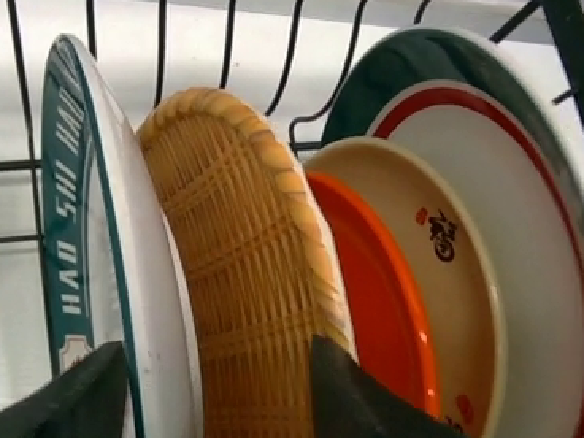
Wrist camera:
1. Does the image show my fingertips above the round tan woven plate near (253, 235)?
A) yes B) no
B
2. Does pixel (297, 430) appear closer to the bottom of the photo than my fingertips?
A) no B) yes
B
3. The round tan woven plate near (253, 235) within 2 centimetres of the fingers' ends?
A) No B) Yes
A
